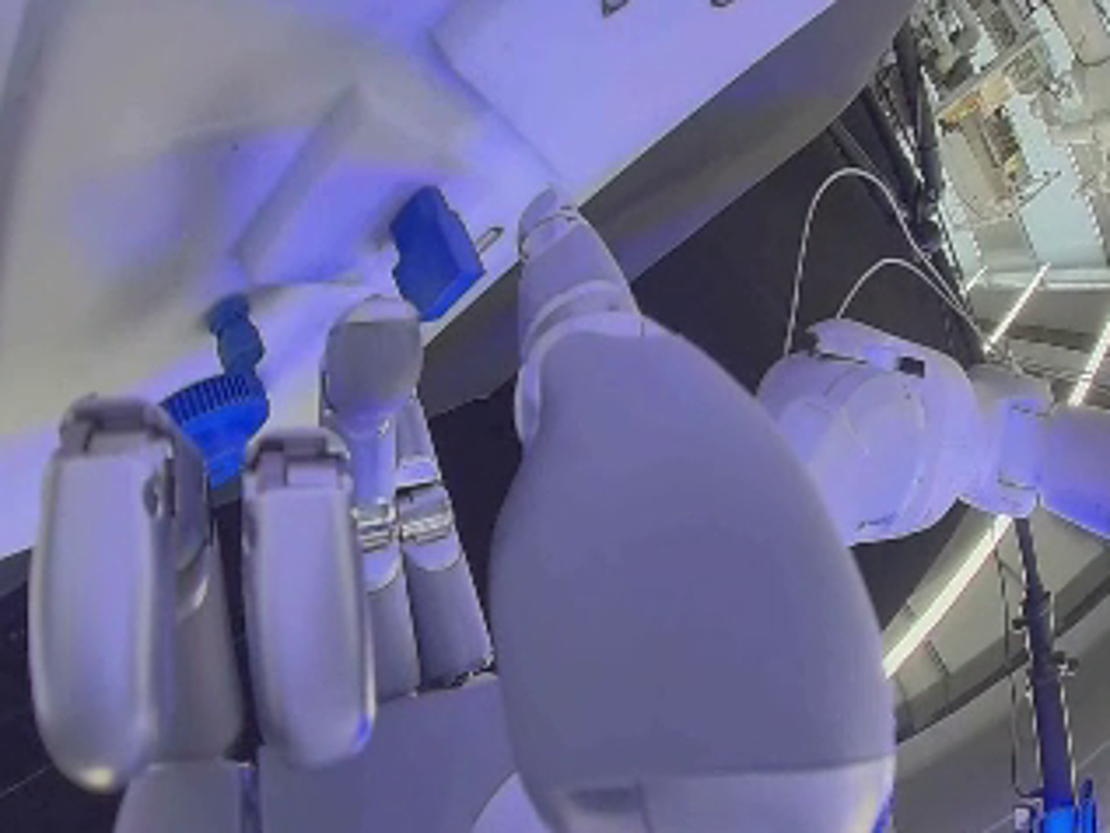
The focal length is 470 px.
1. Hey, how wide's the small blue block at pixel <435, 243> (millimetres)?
About 23 mm
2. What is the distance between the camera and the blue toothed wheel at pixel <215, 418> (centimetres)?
About 15.1 cm
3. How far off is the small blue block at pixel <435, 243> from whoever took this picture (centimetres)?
About 12.5 cm
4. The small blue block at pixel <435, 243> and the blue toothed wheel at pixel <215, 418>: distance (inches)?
About 3.8 in
